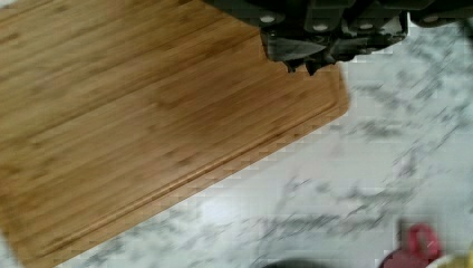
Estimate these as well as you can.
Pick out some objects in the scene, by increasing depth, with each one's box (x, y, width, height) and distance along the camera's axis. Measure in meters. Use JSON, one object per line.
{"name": "wooden cutting board", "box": [0, 0, 348, 268], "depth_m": 0.391}
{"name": "red mug", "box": [379, 223, 63, 45], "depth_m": 0.407}

